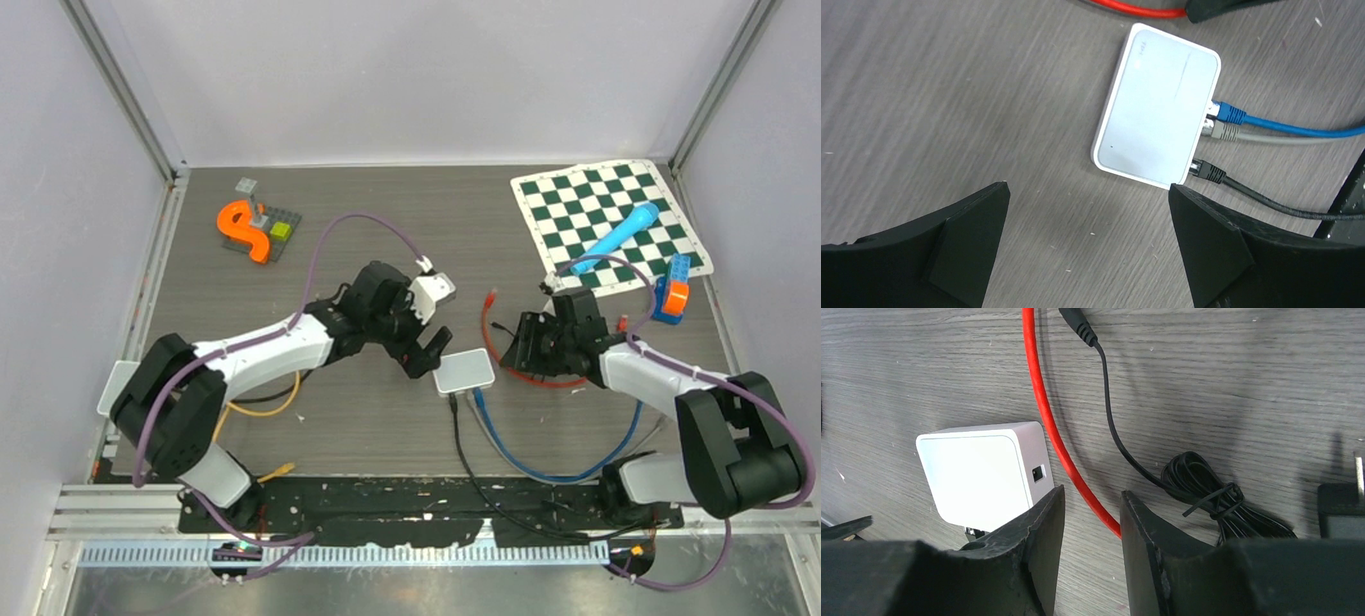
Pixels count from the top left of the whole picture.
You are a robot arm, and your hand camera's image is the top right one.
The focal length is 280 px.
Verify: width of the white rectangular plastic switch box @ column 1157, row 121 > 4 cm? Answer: yes
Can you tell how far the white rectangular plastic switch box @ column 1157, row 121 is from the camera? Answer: approximately 19.2 cm
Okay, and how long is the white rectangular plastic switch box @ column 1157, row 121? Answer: approximately 10.3 cm
